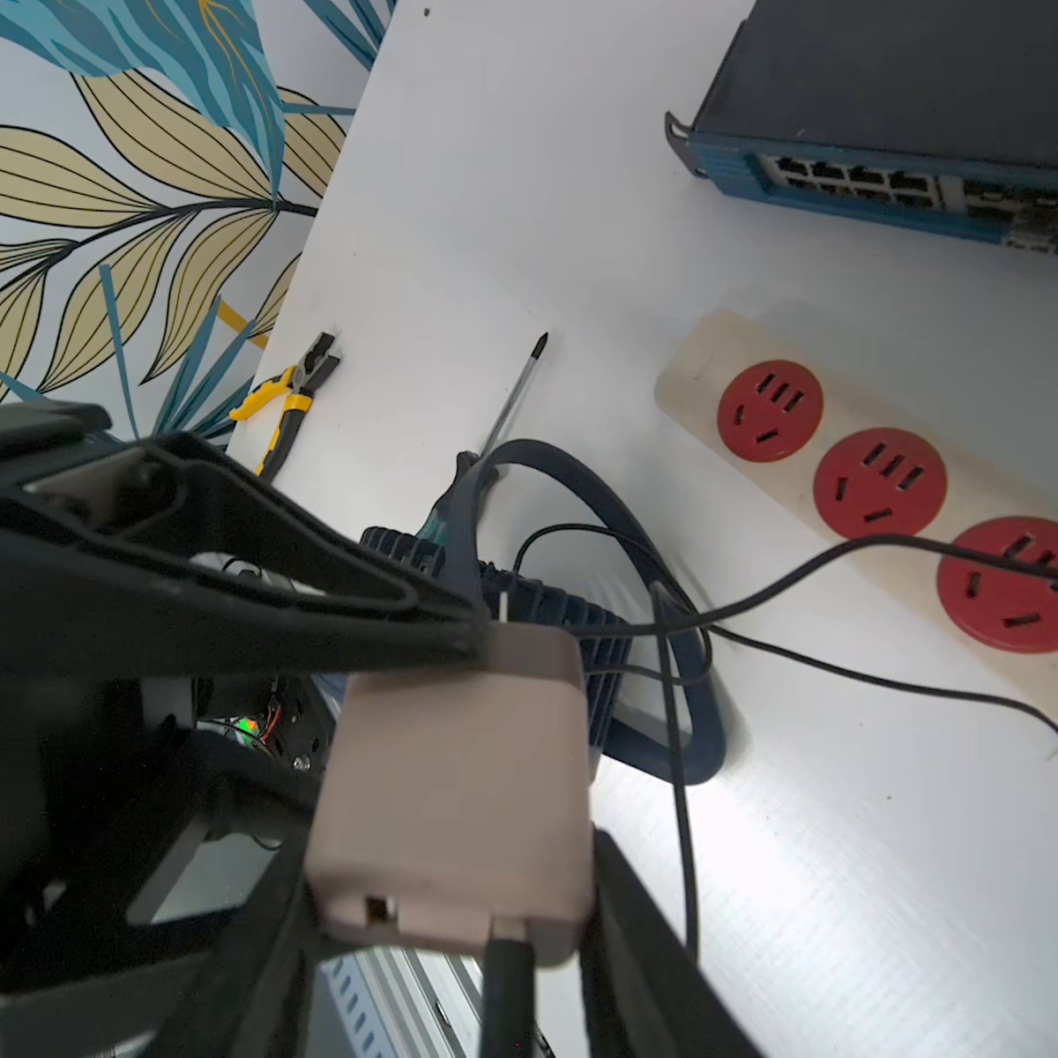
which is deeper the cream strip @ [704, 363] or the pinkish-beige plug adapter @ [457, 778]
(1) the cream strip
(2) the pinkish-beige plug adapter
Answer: 1
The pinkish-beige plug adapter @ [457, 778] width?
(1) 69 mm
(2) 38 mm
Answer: 2
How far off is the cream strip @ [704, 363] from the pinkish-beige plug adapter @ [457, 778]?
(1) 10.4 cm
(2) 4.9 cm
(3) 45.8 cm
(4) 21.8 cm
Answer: 4
